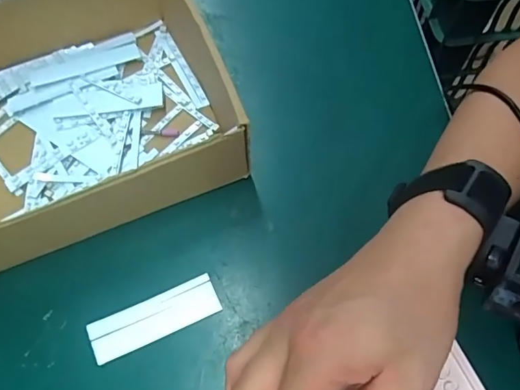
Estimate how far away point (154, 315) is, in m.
0.31
